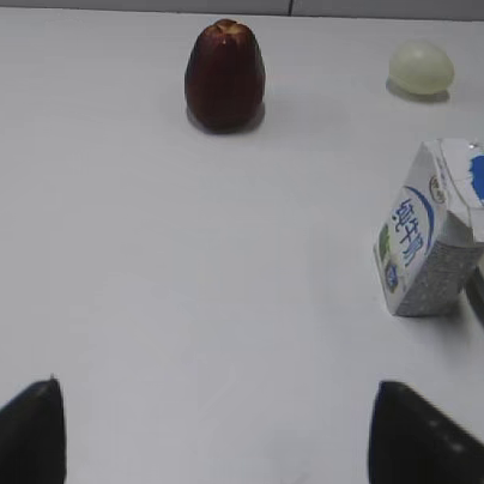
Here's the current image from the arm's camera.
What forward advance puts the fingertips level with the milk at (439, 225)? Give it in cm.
24.1

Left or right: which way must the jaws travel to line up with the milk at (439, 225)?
right

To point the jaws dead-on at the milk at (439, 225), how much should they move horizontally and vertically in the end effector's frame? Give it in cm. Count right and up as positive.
(13.5, -2.7)

